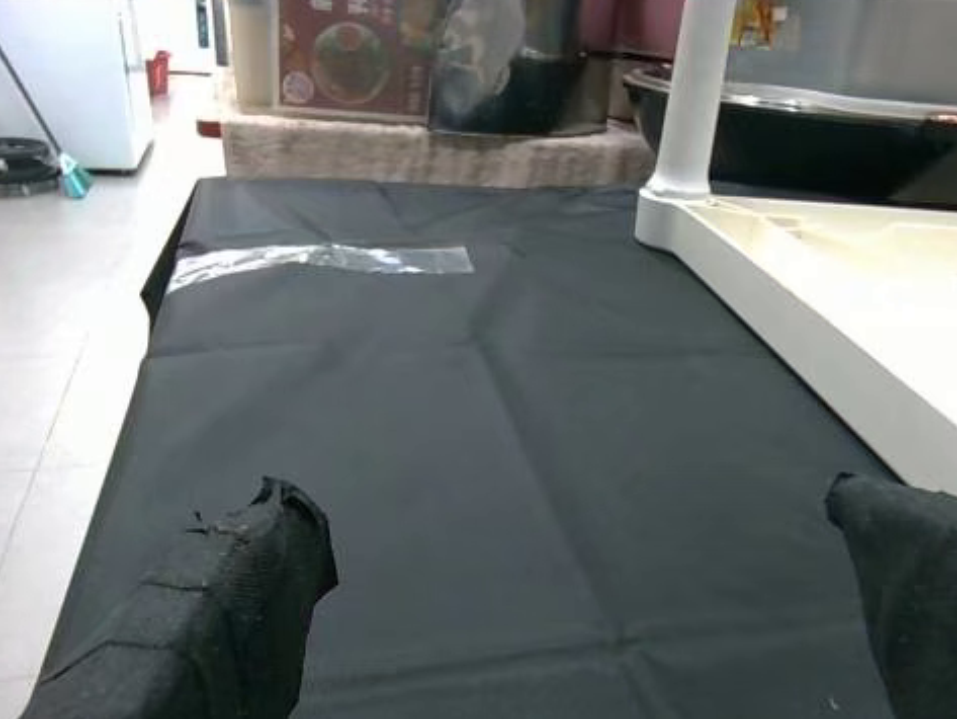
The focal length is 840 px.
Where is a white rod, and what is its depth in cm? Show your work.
Pixel: (680, 179)
Endpoints: (674, 63), (724, 70)
Apparent span = sqrt((724 - 674)**2 + (70 - 63)**2) = 50 px
Actual span ~ 3.5 cm
Distance from the camera = focal length * actual span / apparent span = 840 * 3.5 / 50 = 58.8 cm
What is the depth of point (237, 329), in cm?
39.7
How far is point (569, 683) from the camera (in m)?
0.217
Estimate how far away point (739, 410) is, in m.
0.373
